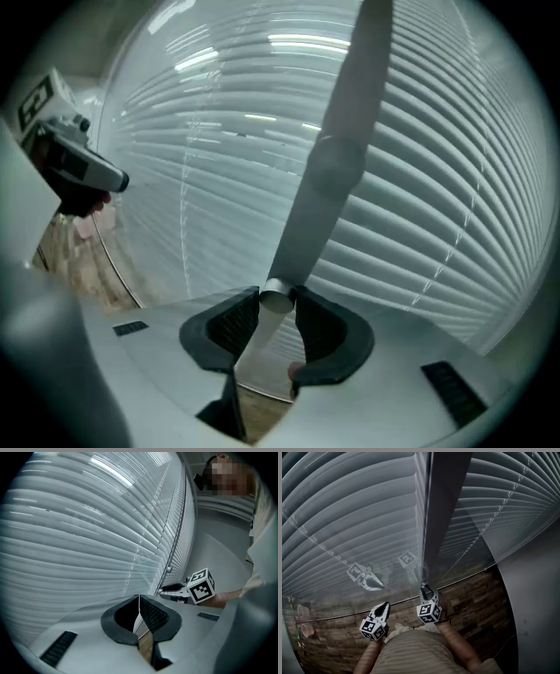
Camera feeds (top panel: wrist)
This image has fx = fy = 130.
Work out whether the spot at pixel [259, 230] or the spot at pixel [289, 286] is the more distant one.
the spot at pixel [259, 230]
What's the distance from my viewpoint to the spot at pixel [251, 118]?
about 112 millimeters
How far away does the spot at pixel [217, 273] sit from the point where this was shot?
about 186 millimeters
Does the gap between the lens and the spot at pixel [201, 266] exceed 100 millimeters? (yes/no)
yes
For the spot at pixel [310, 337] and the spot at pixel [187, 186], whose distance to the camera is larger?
the spot at pixel [187, 186]
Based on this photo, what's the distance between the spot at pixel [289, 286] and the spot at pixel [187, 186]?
about 179 millimeters
